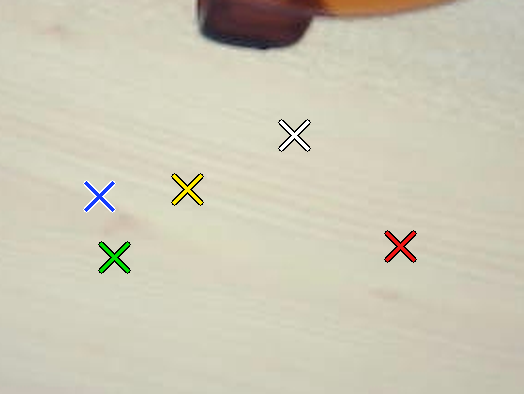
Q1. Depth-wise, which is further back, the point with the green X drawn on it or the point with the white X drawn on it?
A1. the point with the green X drawn on it

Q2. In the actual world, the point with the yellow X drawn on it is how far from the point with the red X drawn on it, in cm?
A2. 6.8 centimetres

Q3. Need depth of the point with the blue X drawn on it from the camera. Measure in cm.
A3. 25.9 centimetres

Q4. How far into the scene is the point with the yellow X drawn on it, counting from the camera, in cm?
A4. 25.1 centimetres

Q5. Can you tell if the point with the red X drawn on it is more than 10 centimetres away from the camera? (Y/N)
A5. Y

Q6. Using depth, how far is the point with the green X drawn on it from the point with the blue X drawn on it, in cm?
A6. 3.5 centimetres

